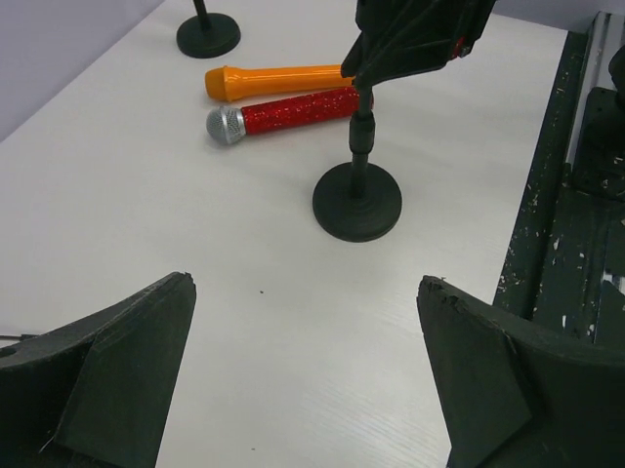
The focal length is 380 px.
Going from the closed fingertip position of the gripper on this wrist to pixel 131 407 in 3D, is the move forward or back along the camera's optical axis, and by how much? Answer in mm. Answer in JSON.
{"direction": "back", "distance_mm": 53}

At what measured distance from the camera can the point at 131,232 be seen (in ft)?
1.551

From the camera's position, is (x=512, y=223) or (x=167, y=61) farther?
(x=167, y=61)

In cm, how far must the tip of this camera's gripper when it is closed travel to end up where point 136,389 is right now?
7.0

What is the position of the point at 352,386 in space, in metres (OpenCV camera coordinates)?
(0.038, 0.149, 0.377)

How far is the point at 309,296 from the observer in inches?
16.69

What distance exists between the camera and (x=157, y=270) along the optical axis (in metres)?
0.446

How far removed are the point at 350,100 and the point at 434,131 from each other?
125 mm

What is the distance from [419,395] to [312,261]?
0.179 meters

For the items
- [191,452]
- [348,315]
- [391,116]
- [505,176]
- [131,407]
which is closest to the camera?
[131,407]

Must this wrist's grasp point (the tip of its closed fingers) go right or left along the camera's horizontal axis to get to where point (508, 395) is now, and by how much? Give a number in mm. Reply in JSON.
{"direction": "right", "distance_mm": 46}

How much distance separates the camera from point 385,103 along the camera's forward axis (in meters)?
0.566

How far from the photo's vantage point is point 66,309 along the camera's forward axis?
0.426 metres

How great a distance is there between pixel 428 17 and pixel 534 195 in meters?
0.329

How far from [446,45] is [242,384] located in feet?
1.151

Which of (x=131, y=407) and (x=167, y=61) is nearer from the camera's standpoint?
(x=131, y=407)

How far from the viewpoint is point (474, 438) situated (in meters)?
0.099

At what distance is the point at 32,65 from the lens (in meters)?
0.560

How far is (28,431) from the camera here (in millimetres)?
62

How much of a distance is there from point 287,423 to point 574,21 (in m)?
0.817

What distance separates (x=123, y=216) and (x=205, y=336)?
0.199 meters

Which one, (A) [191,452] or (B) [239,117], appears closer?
(A) [191,452]

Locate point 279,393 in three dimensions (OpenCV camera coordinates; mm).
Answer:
(-33, 155, 376)

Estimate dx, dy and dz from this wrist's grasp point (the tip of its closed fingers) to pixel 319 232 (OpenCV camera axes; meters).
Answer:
(0.011, -0.022, 0.314)

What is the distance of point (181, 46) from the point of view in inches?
25.11

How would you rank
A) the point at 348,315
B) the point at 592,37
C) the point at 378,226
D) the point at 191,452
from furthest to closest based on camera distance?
the point at 592,37, the point at 378,226, the point at 348,315, the point at 191,452

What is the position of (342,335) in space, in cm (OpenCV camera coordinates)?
(3.0, 10.5, 40.2)
